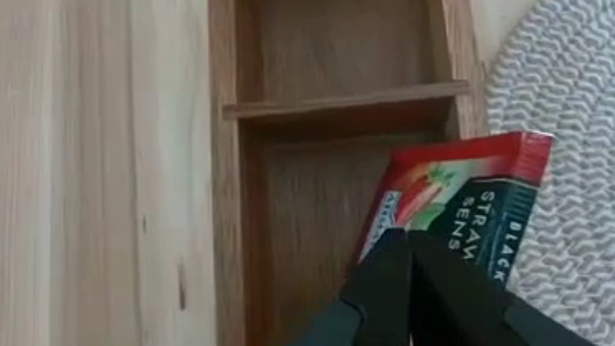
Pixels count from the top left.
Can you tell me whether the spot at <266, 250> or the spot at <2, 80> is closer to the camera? spot at <266, 250>
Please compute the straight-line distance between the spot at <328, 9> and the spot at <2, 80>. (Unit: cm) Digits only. 13.6
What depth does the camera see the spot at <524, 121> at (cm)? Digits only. 18.4
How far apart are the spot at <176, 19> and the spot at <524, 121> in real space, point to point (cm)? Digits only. 14.2
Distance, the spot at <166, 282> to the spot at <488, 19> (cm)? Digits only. 15.6
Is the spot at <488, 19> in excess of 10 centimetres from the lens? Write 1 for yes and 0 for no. 1
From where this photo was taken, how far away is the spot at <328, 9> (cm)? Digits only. 20.1
